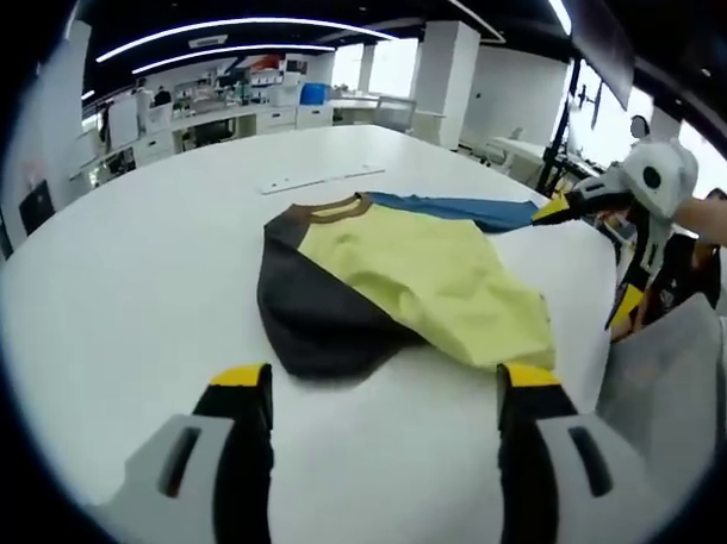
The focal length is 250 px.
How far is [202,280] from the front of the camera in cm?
25.3

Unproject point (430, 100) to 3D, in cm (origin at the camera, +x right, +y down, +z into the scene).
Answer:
(114.9, -305.2, 360.4)

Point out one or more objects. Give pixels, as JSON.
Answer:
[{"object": "unlabelled yellow garment", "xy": [405, 274]}, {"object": "white table", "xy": [132, 256]}]

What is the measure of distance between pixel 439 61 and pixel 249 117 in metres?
3.440

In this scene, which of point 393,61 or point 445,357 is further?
point 393,61

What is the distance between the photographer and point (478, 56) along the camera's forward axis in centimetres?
335.5

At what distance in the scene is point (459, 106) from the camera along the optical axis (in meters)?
3.610

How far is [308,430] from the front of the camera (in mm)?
155

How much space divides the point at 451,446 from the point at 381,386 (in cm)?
7.6

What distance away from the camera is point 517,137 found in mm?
2429

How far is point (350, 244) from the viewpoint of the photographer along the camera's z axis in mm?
310

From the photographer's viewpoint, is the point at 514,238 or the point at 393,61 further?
the point at 393,61

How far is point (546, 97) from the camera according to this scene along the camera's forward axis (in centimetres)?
281.2

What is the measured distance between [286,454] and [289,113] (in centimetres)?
248.1

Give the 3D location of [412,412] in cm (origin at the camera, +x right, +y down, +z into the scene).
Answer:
(3.7, 11.0, 17.2)

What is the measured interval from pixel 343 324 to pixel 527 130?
205.84 inches

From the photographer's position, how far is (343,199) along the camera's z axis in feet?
1.404

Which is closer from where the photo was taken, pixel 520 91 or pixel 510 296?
pixel 510 296
